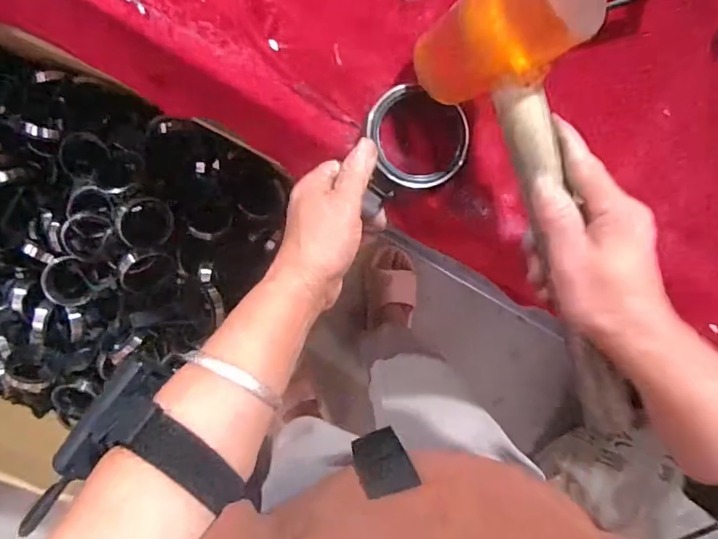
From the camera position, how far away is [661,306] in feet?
0.844

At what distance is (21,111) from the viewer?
735 mm

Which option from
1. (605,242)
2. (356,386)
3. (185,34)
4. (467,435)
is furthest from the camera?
(356,386)

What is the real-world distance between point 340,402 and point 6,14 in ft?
2.777

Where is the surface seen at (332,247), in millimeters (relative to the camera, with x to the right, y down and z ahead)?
(-16, -14, 300)

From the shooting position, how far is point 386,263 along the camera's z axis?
1052 mm

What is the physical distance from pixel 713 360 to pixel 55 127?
84.7cm

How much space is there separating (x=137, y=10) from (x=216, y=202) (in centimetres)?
44.3

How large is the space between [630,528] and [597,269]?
80.0cm

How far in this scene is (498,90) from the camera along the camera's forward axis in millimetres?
279

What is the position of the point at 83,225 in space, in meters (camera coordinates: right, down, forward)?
(-0.392, -0.064, 0.710)

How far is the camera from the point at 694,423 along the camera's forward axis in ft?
0.794

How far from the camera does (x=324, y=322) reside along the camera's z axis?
1.039 m

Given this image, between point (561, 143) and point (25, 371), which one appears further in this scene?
point (25, 371)

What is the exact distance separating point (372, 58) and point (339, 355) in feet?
2.535

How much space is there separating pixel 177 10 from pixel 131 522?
0.300 m

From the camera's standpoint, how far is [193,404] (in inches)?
10.23

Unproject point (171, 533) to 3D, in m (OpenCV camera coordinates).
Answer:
(-0.084, 0.119, 0.229)

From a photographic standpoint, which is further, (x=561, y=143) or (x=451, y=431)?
(x=451, y=431)

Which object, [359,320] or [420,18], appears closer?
[420,18]

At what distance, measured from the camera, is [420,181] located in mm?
332

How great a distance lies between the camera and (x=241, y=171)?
75.4 centimetres

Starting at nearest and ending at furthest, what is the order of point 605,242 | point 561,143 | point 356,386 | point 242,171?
point 605,242 → point 561,143 → point 242,171 → point 356,386
